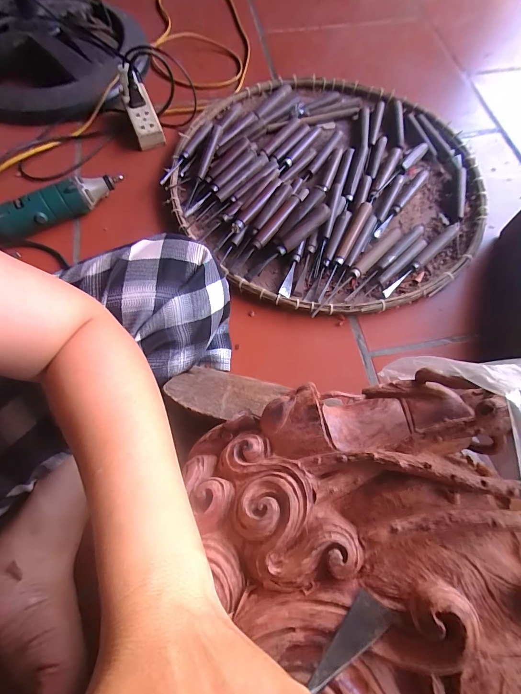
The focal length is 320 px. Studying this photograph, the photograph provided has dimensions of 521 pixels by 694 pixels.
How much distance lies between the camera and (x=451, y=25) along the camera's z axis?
0.705m

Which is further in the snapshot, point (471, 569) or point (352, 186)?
point (352, 186)

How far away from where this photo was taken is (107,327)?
0.816 ft

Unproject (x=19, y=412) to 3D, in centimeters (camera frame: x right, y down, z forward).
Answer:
(-22.6, 6.1, 30.3)

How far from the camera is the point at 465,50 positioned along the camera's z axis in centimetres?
68.6

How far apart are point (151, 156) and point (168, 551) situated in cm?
63.7

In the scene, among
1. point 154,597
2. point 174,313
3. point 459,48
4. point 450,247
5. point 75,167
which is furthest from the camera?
point 459,48

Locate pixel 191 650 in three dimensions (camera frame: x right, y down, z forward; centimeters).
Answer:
(-2.7, 11.7, 12.4)

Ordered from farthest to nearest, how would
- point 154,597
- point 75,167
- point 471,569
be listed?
point 75,167 > point 471,569 > point 154,597

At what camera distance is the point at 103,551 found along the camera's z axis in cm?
15.4

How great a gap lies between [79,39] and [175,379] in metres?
0.694

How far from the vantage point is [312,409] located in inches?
9.16

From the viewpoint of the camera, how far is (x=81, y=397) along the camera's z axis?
20.5cm

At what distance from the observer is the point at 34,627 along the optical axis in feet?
0.989

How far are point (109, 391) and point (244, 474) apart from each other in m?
0.107

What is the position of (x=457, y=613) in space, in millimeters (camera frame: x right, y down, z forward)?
(87, 118, 143)

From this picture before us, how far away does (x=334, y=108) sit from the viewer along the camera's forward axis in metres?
0.616

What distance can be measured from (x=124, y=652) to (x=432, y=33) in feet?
3.499

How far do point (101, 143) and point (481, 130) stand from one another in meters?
0.716

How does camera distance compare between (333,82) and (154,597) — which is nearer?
(154,597)

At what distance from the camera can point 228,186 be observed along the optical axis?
1.721 ft

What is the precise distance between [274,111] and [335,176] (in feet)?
0.633
